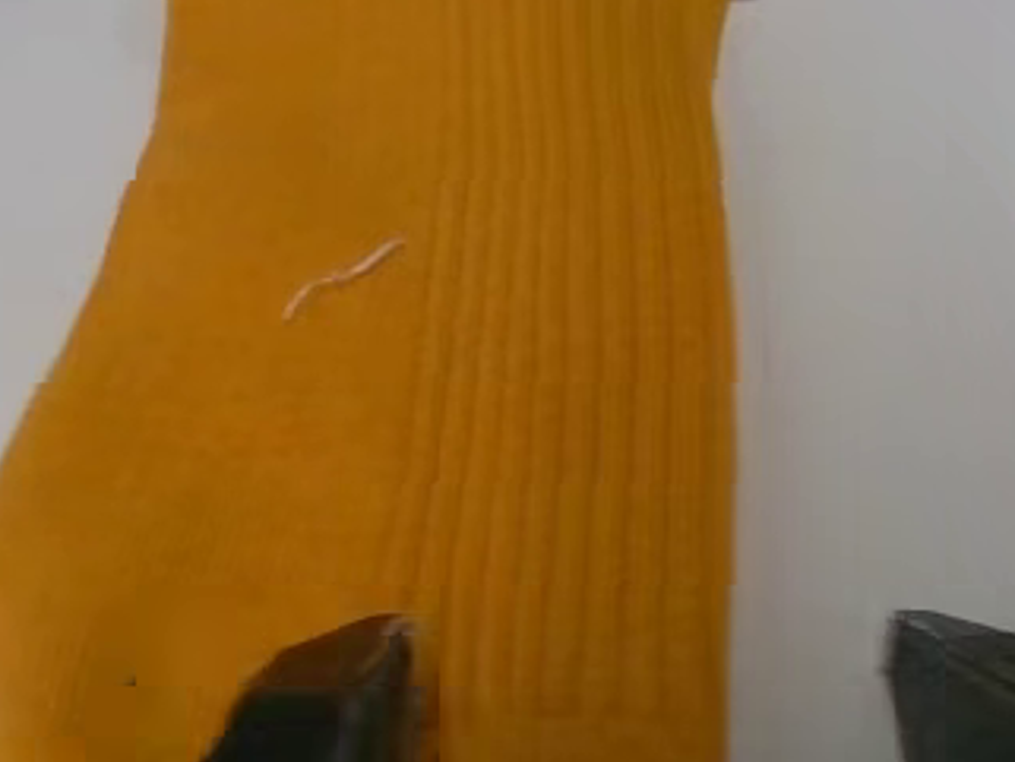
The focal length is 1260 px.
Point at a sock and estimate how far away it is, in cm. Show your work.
Pixel: (396, 362)
Opposite edges: (15, 445), (727, 501)
Size in the image = √((727 - 15)² + (501 - 445)²) = 714 px
Real size ≈ 6.9 cm
Depth = focal length · real size / size in the image = 1260 · 6.9 / 714 = 12.2 cm
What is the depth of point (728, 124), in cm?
14.2
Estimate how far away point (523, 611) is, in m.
0.100
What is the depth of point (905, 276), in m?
0.123
